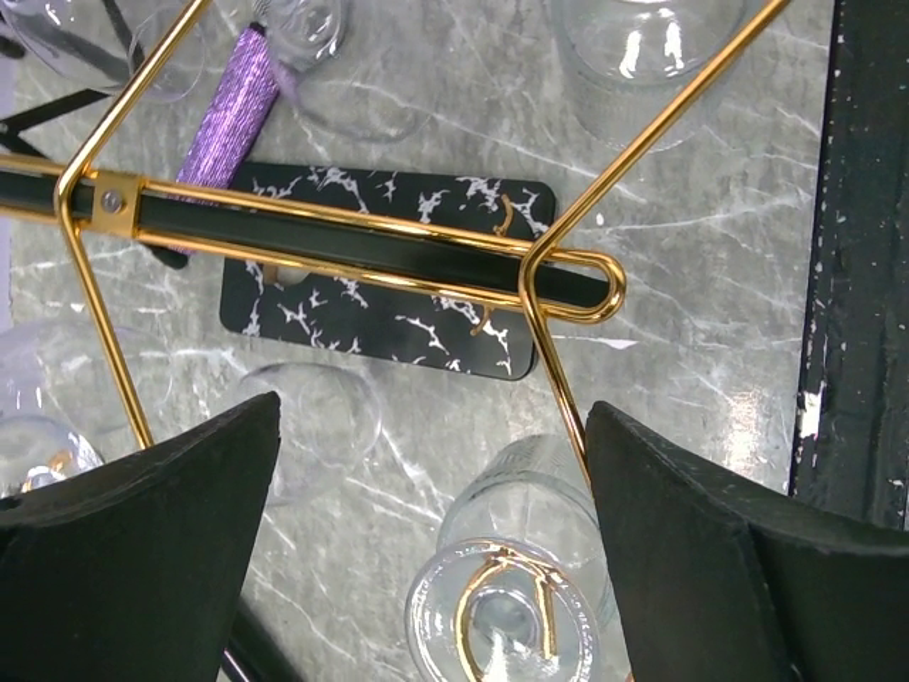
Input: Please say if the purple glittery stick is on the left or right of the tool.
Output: left
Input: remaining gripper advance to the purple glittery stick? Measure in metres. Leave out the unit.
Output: 0.344
